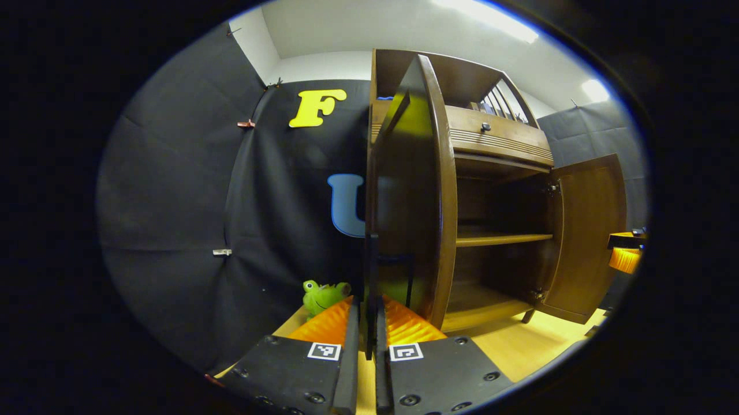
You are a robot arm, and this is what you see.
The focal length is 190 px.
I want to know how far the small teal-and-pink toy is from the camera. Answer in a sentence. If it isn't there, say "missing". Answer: missing
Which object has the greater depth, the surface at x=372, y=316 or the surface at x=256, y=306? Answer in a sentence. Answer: Seen from the camera, of the surface at x=372, y=316 and the surface at x=256, y=306 the further one is the surface at x=256, y=306.
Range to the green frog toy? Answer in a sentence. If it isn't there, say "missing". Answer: The z-distance from the camera to the green frog toy is 455 mm.
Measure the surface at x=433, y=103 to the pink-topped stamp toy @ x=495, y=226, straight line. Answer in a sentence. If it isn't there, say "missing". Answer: missing
